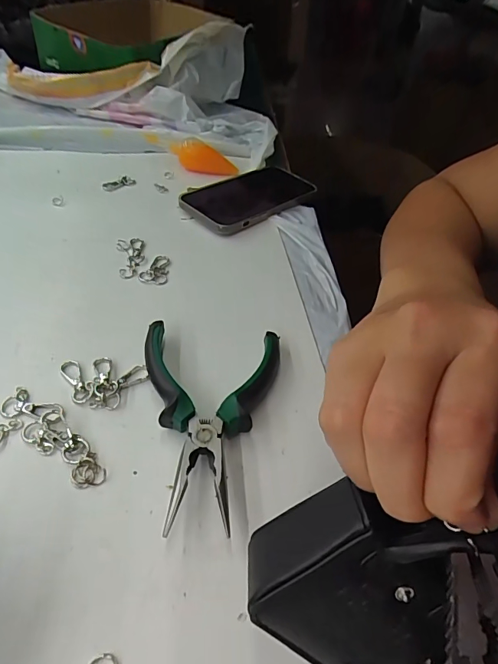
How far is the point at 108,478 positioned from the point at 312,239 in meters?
0.300

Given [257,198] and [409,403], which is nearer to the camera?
[409,403]

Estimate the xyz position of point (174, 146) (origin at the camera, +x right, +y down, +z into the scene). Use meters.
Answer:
(-0.093, -0.230, 0.529)

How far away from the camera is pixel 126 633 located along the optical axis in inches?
7.79

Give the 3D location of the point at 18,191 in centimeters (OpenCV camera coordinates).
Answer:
(-25.0, -15.2, 46.3)

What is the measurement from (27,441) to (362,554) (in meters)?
0.206

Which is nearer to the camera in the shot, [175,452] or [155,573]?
[155,573]

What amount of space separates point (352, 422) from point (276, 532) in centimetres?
7.2

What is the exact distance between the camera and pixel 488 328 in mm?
142

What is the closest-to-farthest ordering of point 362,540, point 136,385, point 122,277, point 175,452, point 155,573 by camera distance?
point 362,540
point 155,573
point 175,452
point 136,385
point 122,277

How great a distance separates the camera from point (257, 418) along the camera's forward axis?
28.2cm

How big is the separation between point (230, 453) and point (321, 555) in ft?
0.396

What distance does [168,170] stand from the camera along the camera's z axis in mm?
524

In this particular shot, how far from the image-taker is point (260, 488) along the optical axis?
0.836 ft

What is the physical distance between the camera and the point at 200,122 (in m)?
0.614

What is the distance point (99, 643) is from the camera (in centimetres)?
19.4

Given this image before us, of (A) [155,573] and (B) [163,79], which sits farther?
(B) [163,79]

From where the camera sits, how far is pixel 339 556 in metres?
0.152

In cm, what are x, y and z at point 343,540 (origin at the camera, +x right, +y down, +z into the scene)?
(3.4, 7.4, 15.3)

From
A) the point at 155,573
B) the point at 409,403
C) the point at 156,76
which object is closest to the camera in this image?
the point at 409,403

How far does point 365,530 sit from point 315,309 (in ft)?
0.786

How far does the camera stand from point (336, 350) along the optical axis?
18.3 cm

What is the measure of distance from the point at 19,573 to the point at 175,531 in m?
0.077
